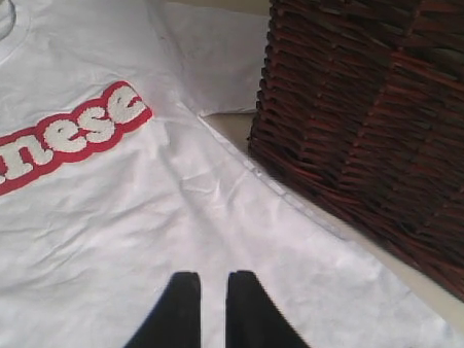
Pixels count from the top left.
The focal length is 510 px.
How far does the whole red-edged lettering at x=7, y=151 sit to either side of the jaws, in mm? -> Maybe 198 mm to the left.
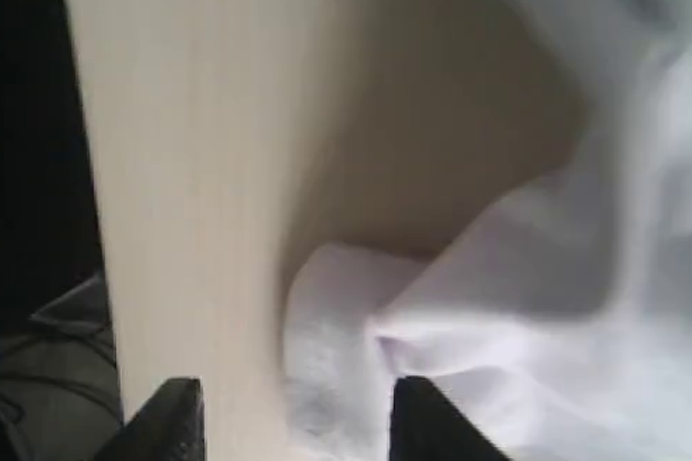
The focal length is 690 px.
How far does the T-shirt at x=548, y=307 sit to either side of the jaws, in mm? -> Maybe 74 mm to the right.
